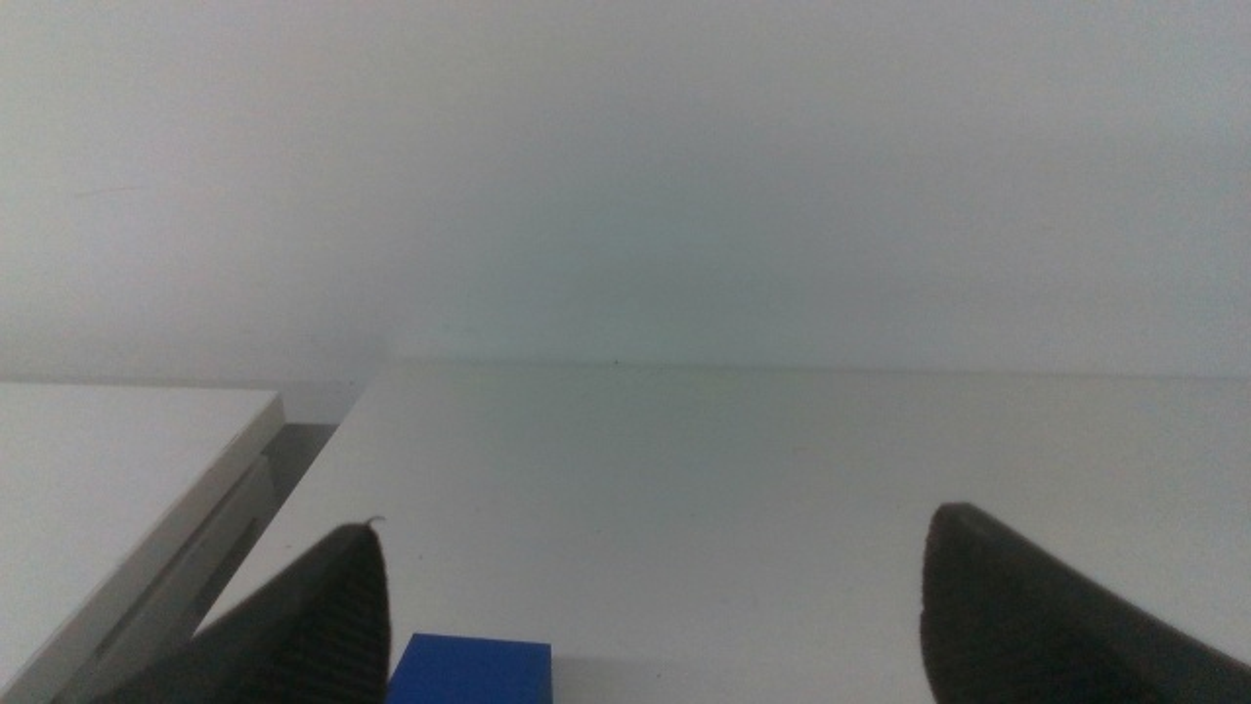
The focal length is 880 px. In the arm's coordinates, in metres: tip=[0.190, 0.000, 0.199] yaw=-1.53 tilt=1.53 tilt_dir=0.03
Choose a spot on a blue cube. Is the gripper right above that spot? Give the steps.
Blue cube: pixel (472, 671)
Going straight down, the gripper lands: below the image
Offset right in the image ≈ -0.053 m
Offset up in the image ≈ 0.134 m
Image right, in the arm's axes = (cos(yaw), sin(yaw)) = (cos(-1.53), sin(-1.53)) = (0.041, -0.999)
Image up, in the arm's axes = (-sin(yaw), cos(yaw)) = (0.999, 0.041)
Move = offset right × image right + offset up × image up = -0.053 × (0.041, -0.999) + 0.134 × (0.999, 0.041) = (0.132, 0.058) m
Goal = tip + move = (0.190, 0.000) + (0.132, 0.058) = (0.322, 0.058) m
Length of the move = √(0.132² + 0.058²) = 0.144 m
Lined up (within 0.02 m)? 0.144 ≥ 0.02, so no
